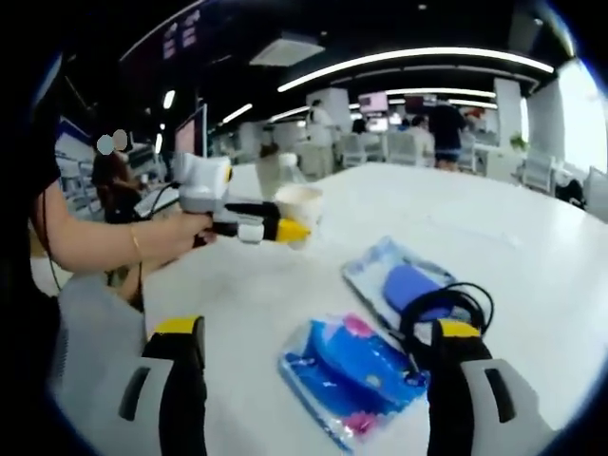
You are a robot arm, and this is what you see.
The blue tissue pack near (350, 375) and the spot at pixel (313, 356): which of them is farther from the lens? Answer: The spot at pixel (313, 356)
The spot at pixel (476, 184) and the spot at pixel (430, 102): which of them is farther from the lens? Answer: The spot at pixel (430, 102)
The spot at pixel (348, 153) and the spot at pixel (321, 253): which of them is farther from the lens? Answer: The spot at pixel (348, 153)
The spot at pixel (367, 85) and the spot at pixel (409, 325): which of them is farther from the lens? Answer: The spot at pixel (367, 85)
